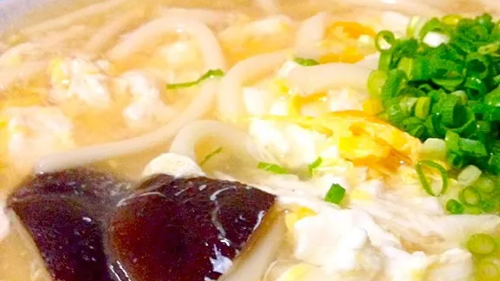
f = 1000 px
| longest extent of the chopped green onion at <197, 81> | 1.9 cm |
